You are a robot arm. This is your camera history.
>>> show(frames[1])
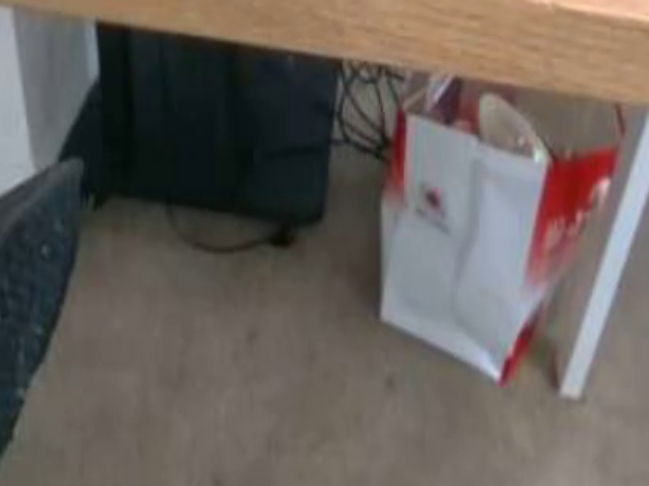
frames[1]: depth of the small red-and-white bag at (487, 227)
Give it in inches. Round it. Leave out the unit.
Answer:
41
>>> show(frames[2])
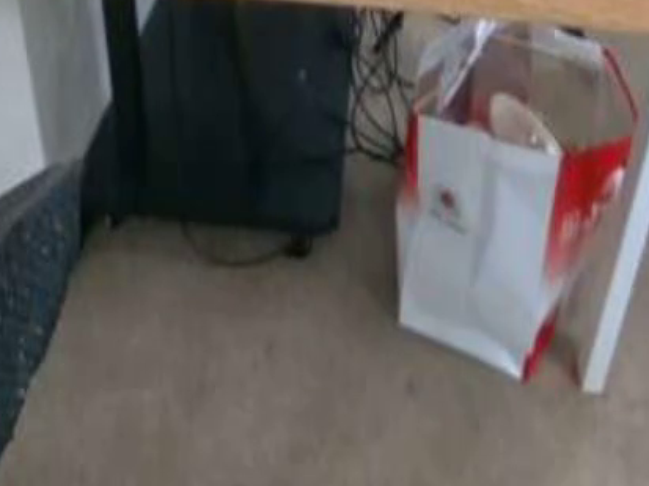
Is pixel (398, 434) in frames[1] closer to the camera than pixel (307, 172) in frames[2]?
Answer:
yes
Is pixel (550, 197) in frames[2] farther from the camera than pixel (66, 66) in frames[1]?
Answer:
no
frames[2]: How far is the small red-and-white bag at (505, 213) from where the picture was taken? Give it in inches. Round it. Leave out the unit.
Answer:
41
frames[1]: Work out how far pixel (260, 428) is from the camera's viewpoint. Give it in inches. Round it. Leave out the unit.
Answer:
44
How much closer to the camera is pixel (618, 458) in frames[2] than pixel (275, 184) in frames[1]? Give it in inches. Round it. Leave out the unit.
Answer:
7
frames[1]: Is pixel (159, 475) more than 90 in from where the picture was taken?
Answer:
no
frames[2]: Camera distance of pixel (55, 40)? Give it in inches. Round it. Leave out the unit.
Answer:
46
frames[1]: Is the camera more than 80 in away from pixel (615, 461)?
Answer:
no
